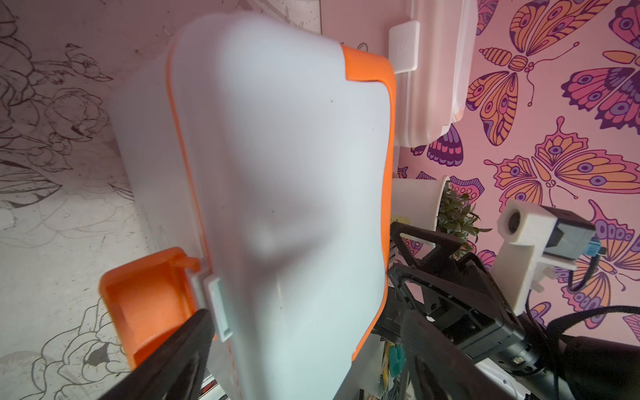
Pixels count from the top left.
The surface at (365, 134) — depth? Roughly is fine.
About 124 mm from the camera.
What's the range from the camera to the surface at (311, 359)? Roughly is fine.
121 mm or so.
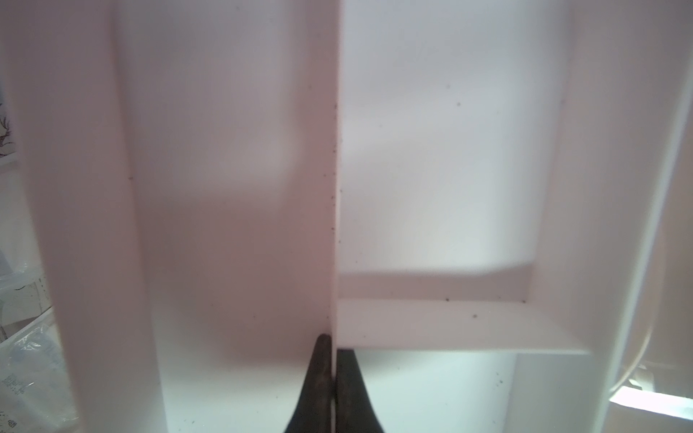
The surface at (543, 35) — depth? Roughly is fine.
About 74 mm from the camera.
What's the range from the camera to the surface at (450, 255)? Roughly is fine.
89 mm or so.
